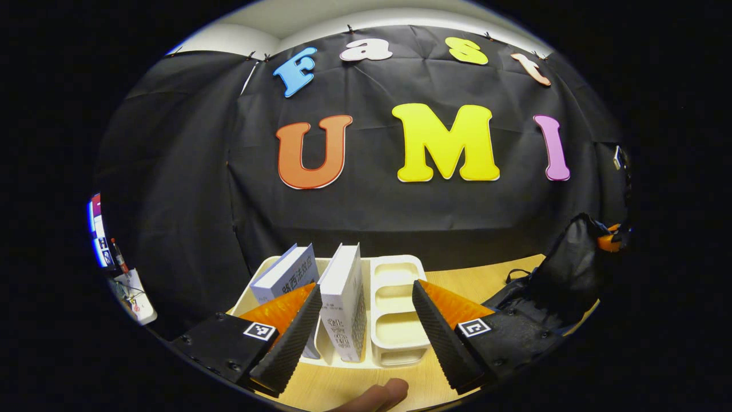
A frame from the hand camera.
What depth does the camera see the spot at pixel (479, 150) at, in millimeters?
About 472 millimeters
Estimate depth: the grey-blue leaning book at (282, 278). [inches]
About 7.8 inches
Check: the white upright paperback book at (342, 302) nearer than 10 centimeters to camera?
No
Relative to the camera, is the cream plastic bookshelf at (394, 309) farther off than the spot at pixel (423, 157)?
No
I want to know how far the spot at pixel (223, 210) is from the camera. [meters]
About 0.610 meters
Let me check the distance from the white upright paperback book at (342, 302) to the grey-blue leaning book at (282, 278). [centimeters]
About 8.7 centimeters
